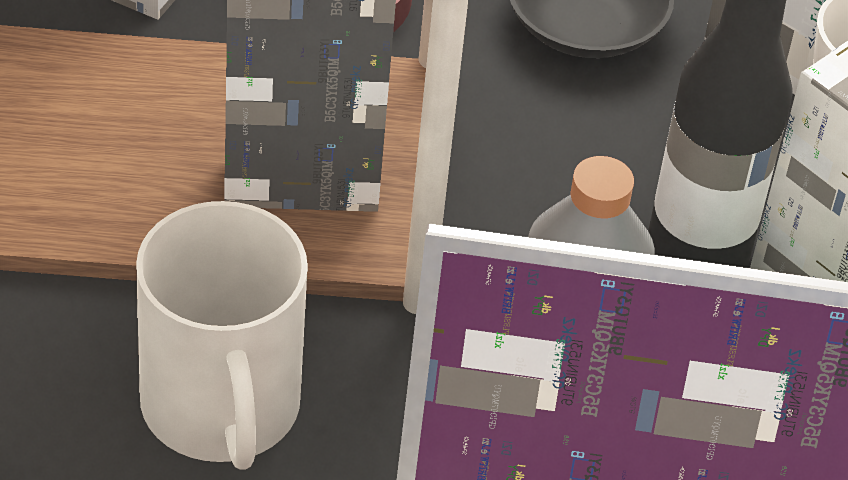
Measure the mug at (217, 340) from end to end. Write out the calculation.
Real size ~ 13.8 cm
Opposite edges: (211, 460), (225, 201)
Size in pixels = sqrt((225 - 211)**2 + (460 - 201)**2) = 259 px
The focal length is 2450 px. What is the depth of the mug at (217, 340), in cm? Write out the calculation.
Depth = focal length * real size / size in pixels = 2450 * 13.8 / 259 = 130.5 cm
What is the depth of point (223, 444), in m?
1.28
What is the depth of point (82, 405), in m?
1.31
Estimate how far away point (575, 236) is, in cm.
122.0
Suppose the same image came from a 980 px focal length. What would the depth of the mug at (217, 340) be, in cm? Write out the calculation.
Depth = focal length * real size / size in pixels = 980 * 13.8 / 259 = 52.2 cm
